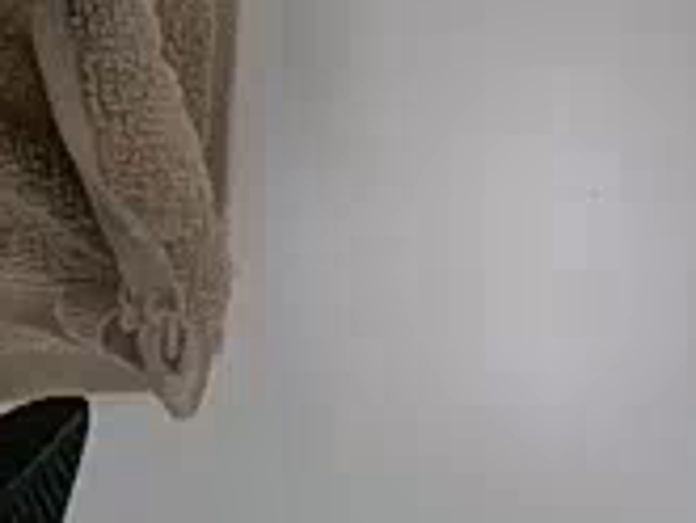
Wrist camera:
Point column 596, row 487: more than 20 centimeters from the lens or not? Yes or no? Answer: yes
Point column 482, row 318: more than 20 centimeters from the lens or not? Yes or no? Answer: yes
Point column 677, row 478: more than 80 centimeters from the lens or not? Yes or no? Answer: no
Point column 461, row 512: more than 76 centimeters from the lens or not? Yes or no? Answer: no
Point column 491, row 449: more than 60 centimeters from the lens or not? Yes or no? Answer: no
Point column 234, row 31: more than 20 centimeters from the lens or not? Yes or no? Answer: yes
